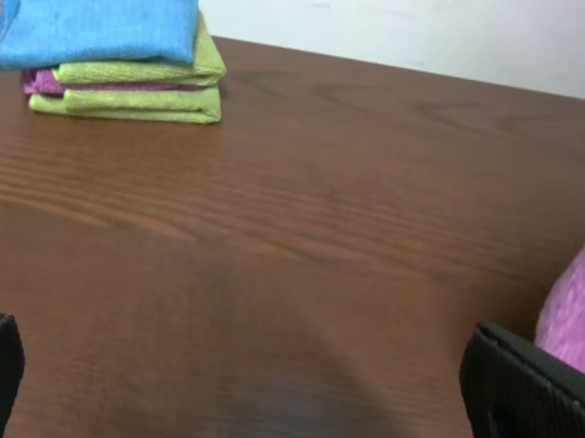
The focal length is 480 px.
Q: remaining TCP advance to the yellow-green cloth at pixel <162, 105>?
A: 13.4 in
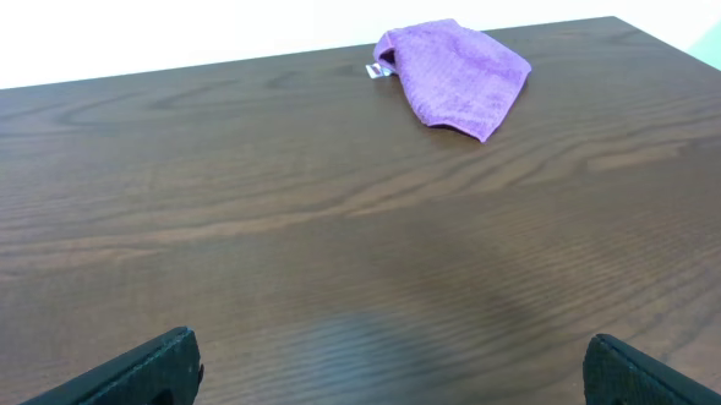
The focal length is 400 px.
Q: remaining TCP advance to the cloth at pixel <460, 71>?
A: 17.2 in
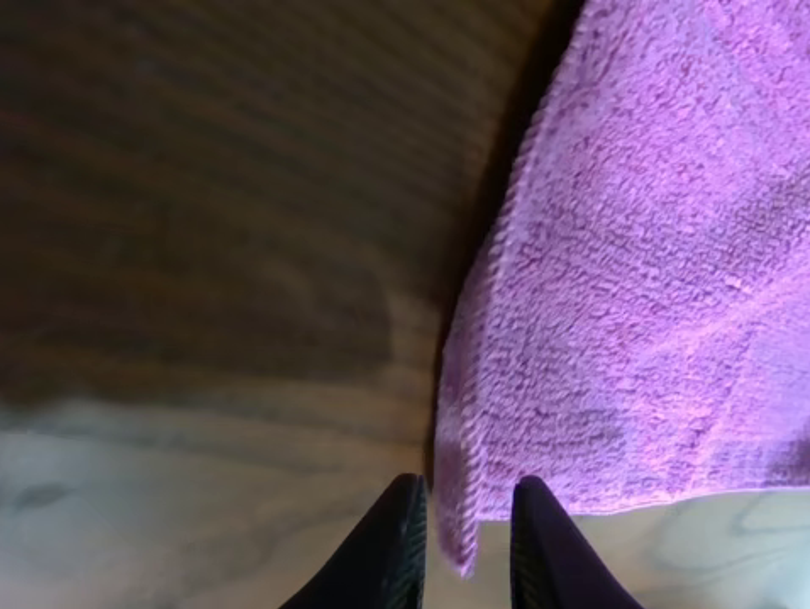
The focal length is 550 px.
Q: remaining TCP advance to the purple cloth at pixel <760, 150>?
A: 3.4 in
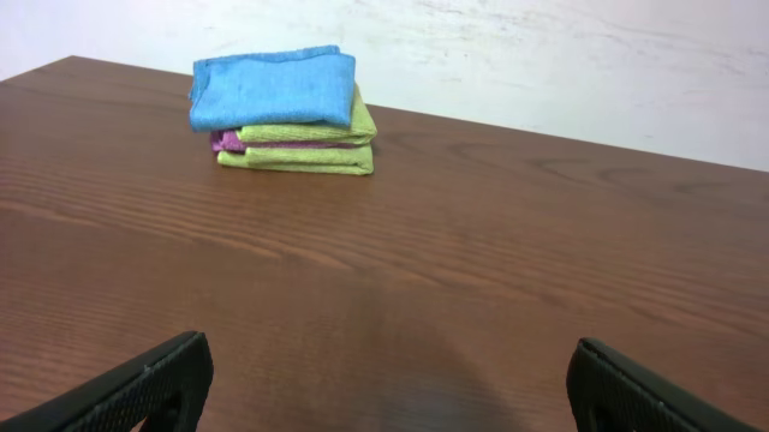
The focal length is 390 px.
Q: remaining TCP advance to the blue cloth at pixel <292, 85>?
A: 14.1 in
